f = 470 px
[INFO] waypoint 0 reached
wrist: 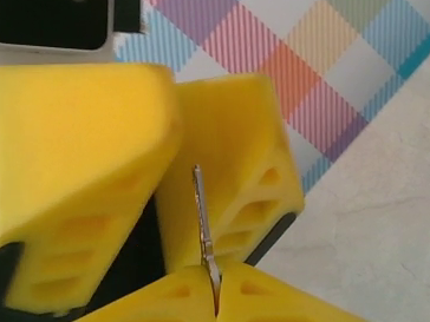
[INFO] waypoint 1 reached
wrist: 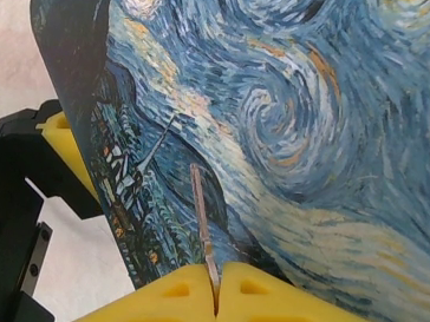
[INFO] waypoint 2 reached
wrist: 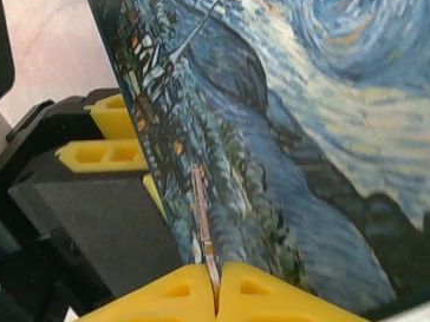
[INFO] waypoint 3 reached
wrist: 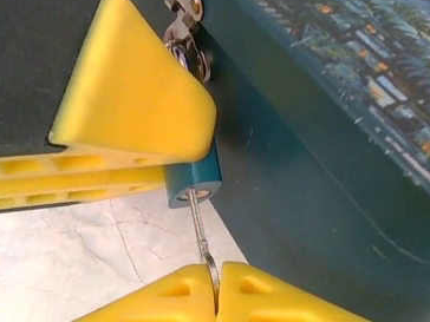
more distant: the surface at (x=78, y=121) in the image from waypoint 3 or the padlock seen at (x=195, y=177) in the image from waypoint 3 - the padlock seen at (x=195, y=177) in the image from waypoint 3
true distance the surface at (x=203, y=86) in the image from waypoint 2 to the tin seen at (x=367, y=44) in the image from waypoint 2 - 4.3cm
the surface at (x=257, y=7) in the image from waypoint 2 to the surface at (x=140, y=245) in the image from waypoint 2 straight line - 8.9cm
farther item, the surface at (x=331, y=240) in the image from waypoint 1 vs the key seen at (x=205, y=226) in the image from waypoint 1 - the key seen at (x=205, y=226) in the image from waypoint 1
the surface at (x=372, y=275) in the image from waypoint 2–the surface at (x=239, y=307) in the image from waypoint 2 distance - 2.4cm
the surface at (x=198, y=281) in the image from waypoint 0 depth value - 8.5cm
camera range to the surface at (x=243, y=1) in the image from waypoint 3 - 9.6cm
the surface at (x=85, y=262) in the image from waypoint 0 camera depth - 9.5cm
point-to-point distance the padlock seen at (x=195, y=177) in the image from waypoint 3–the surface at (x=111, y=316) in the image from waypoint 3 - 4.1cm
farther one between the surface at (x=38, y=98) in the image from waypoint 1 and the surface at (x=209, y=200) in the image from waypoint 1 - the surface at (x=38, y=98) in the image from waypoint 1
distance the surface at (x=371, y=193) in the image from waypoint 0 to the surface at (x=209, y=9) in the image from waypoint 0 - 33.5cm
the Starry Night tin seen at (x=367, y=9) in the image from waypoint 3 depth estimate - 9.5cm
